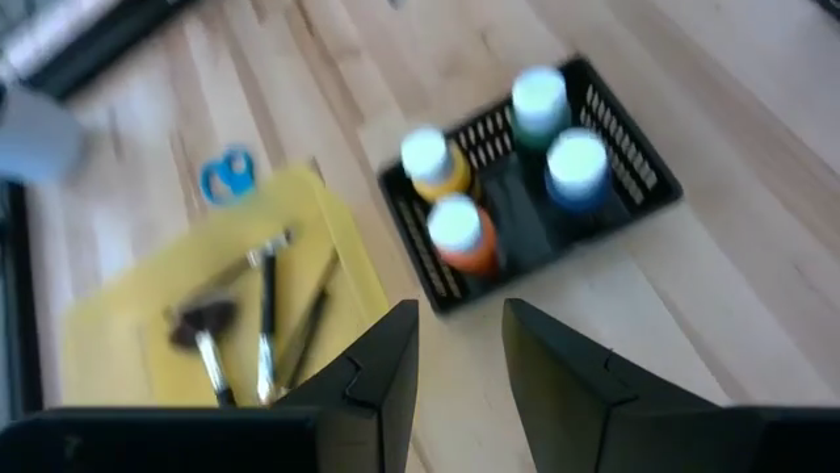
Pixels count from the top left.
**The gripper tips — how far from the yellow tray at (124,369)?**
389 millimeters

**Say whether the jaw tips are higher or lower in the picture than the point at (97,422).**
higher

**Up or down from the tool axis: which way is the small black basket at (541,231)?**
down

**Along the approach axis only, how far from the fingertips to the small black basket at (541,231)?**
186 millimeters

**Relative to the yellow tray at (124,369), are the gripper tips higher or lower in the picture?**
higher

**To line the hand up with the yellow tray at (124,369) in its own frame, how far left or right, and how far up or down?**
275 millimeters left, then 177 millimeters down

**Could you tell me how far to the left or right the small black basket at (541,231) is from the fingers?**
71 millimeters right

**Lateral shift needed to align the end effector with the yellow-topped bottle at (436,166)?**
4 millimeters left

